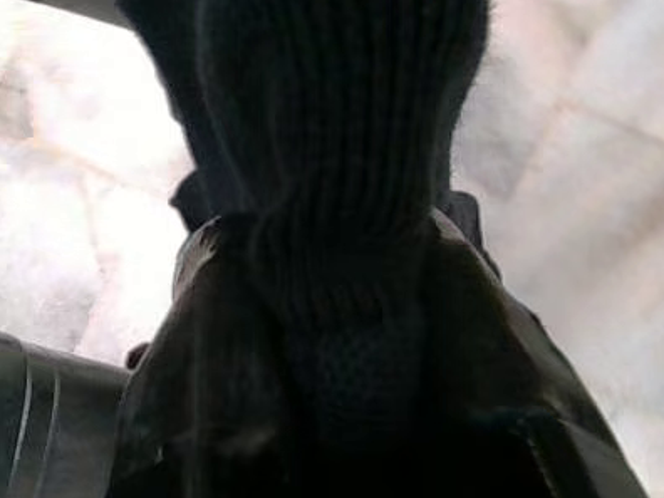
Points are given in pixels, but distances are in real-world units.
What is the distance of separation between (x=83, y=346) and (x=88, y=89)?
348mm

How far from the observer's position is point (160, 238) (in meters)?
0.850

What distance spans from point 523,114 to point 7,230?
684 millimetres

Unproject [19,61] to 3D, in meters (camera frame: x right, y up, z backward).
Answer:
(-0.442, 0.266, -0.924)

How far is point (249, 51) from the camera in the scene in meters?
0.061

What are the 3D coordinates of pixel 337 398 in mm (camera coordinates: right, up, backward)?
(0, -14, -61)

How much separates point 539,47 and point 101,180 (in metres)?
0.576

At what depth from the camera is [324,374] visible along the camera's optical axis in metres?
0.061

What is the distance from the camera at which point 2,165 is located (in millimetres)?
902

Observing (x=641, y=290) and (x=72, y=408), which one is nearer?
(x=72, y=408)

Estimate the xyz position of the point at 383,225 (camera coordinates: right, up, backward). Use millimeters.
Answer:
(5, 2, -62)

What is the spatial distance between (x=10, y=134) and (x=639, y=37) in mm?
816

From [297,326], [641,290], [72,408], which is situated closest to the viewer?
[297,326]

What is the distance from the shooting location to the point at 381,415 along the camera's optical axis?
6.2 centimetres

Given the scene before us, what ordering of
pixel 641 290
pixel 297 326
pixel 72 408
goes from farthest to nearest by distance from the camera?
pixel 641 290
pixel 72 408
pixel 297 326

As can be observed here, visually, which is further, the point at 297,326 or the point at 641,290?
the point at 641,290

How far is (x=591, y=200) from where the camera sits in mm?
791

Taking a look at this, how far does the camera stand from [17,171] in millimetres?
897

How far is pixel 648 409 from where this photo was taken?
0.733 m

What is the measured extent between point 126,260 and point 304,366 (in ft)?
2.731

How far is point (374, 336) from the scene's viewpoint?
0.202 ft

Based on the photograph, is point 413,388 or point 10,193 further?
point 10,193
